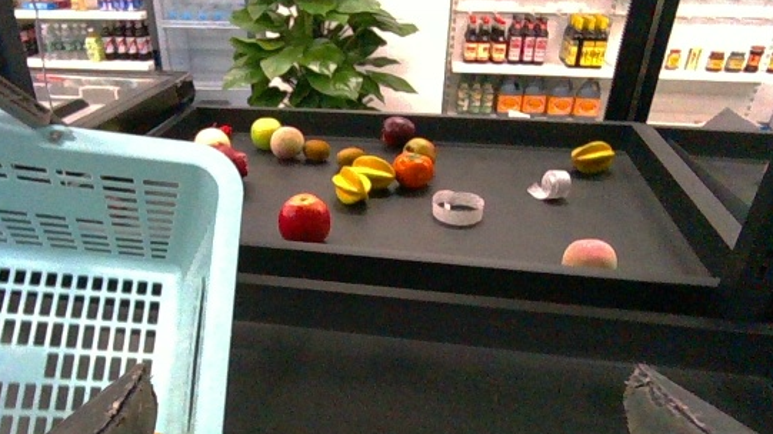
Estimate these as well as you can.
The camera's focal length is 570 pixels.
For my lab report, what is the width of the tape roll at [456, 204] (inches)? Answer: 3.9 inches
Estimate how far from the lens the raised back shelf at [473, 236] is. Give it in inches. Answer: 41.2 inches
